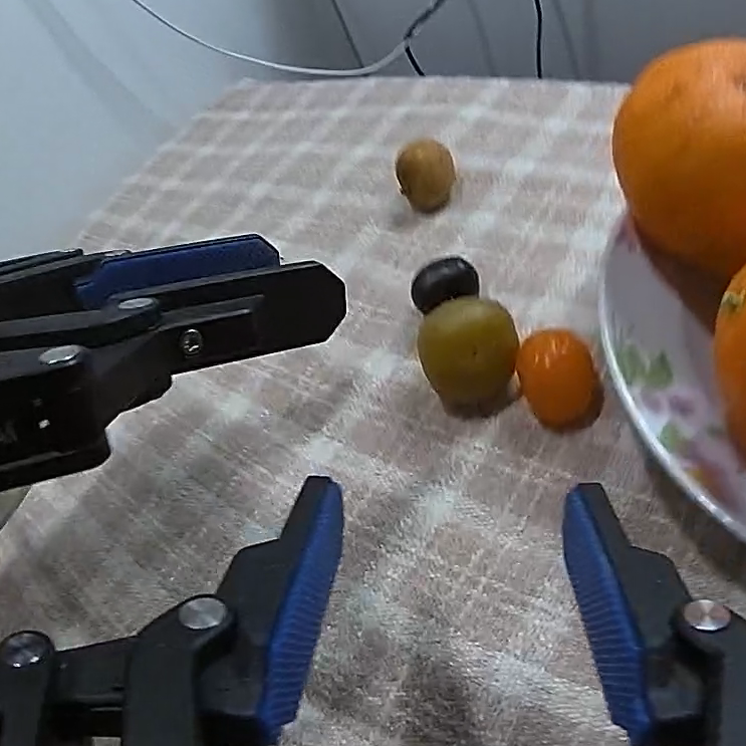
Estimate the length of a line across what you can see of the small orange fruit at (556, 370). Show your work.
Physical size ≈ 3.1 cm
Opposite edges: (546, 328), (571, 429)
Size in pixels = √((571 − 546)² + (429 − 328)²) = 104 px
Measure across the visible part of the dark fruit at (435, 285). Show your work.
Physical size ≈ 2.5 cm
Opposite edges: (410, 294), (477, 271)
Size in pixels = √((477 − 410)² + (294 − 271)²) = 71 px
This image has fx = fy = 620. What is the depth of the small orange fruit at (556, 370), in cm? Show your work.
Distance from the camera = focal length × physical size / size in pixels = 620 × 3.1 / 104 = 18.5 cm
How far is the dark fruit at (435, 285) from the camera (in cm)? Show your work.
Distance from the camera = focal length × physical size / size in pixels = 620 × 2.5 / 71 = 21.8 cm
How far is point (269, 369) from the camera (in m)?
0.240
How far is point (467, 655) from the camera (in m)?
0.146
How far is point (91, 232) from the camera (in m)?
0.379
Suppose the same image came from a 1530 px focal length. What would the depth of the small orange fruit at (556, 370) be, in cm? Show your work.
Distance from the camera = focal length × physical size / size in pixels = 1530 × 3.1 / 104 = 45.6 cm
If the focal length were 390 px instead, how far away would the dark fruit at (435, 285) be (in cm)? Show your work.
Distance from the camera = focal length × physical size / size in pixels = 390 × 2.5 / 71 = 13.7 cm
